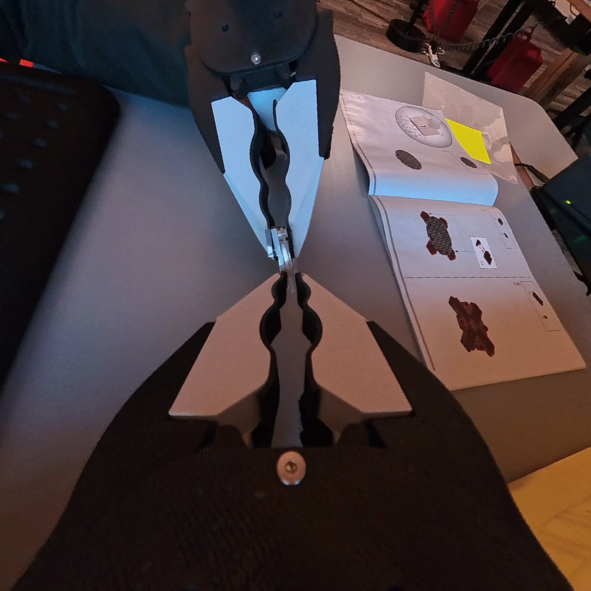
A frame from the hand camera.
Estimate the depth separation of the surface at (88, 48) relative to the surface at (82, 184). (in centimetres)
3 cm
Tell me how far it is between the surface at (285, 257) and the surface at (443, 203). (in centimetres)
23 cm
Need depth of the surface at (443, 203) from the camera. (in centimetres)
28 cm
